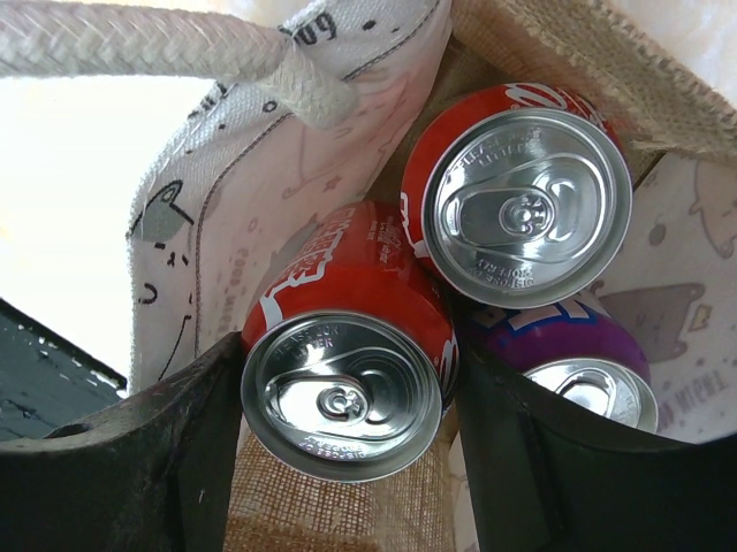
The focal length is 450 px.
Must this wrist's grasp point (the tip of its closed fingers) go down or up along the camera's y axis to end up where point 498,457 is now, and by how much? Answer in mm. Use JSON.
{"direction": "down", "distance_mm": 19}

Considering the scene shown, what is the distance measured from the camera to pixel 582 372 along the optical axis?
0.438 ft

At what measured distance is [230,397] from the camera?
0.12 m

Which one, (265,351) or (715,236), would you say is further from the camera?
(715,236)

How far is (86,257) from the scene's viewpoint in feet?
0.89

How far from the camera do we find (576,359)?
0.434 ft

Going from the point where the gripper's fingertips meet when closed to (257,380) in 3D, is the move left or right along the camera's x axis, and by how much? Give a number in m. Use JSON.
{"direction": "left", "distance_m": 0.025}

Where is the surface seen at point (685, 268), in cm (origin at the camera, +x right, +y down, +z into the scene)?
(11.8, -0.4, 16.6)

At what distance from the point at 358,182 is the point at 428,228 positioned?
3.53 inches

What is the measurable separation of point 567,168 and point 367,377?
7.3cm

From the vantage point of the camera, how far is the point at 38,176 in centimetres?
25.4

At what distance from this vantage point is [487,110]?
0.371ft

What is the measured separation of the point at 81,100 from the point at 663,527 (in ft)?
0.95

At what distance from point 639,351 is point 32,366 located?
13.93 inches

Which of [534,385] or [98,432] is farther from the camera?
[534,385]

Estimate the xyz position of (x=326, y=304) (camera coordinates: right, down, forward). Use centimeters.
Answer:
(-1.0, 0.6, 11.2)

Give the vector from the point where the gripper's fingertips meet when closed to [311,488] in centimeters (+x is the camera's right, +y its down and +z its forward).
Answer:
(-1.9, 6.2, 2.8)

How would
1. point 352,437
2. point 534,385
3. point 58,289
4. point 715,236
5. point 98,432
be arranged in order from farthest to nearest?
1. point 58,289
2. point 715,236
3. point 352,437
4. point 534,385
5. point 98,432

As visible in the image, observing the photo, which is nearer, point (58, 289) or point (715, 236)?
point (715, 236)

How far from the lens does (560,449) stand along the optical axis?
0.225ft

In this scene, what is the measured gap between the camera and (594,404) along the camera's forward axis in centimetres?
13.8

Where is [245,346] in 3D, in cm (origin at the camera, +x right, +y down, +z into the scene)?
(-3.4, 1.9, 12.7)

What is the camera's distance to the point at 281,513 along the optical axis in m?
0.17

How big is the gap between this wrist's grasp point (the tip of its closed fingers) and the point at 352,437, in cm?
3.6

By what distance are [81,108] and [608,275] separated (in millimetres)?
281

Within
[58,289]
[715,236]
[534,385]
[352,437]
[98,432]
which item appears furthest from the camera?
[58,289]

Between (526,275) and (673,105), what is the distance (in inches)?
2.17
